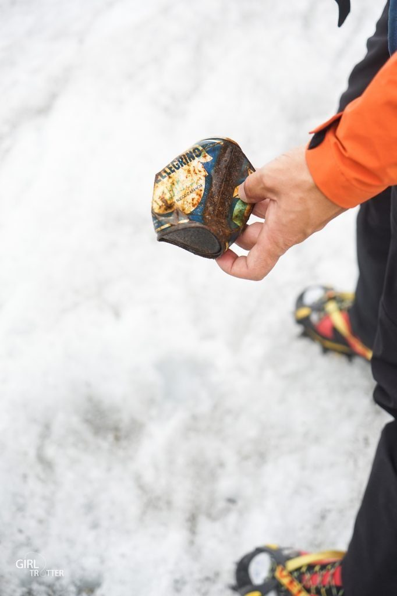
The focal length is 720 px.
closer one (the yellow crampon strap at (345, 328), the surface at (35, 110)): The yellow crampon strap at (345, 328).
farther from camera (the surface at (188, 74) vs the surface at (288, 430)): The surface at (188, 74).
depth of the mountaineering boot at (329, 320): 1137 millimetres.
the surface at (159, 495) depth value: 1030 millimetres.
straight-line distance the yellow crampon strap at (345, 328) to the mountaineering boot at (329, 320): 28 millimetres.
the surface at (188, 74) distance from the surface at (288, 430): 735 millimetres.
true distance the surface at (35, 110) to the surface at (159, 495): 756 millimetres.
